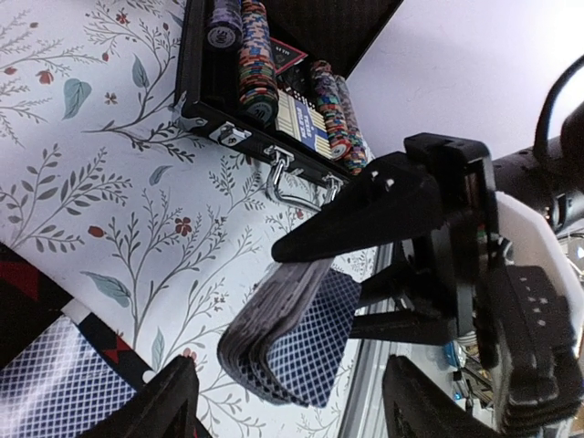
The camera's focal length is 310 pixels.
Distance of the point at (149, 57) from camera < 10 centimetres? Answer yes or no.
no
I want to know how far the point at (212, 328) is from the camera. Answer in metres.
~0.193 metres
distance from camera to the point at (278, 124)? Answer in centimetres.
~28.9 centimetres
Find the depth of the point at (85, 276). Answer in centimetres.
~13.7 centimetres
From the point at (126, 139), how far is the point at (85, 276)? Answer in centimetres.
~9.3 centimetres
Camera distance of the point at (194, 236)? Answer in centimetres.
~20.6 centimetres
